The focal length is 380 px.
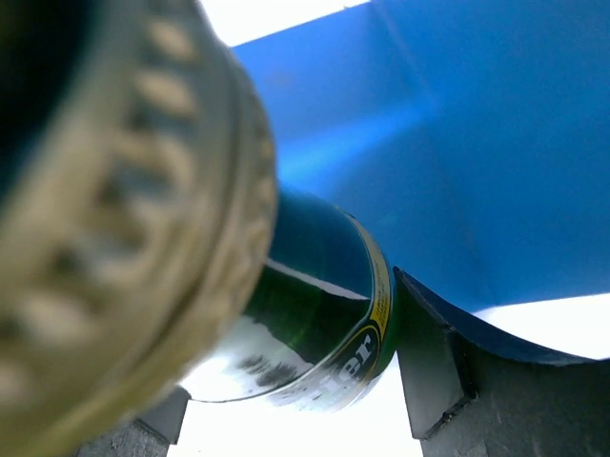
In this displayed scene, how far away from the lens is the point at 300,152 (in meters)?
0.215

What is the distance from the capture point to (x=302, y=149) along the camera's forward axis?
0.216 meters

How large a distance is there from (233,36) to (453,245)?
18.7 centimetres

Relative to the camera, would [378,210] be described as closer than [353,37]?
Yes

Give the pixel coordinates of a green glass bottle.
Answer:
(324, 315)

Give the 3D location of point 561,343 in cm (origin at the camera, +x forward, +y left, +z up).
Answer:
(18.2, -12.3, -5.8)

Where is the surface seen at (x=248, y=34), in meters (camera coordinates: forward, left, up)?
(0.239, 0.041, 0.123)

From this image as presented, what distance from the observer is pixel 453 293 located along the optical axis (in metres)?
0.187

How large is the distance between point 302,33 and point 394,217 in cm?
13.1

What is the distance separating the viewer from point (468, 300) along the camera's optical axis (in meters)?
0.186

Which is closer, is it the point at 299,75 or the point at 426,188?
the point at 426,188

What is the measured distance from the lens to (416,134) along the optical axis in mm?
208

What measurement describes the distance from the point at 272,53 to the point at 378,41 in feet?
0.216

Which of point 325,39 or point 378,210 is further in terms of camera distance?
point 325,39

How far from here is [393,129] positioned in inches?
8.30

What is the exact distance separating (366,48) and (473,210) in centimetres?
11.9

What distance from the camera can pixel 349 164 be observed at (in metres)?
0.210

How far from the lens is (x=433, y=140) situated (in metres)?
0.202
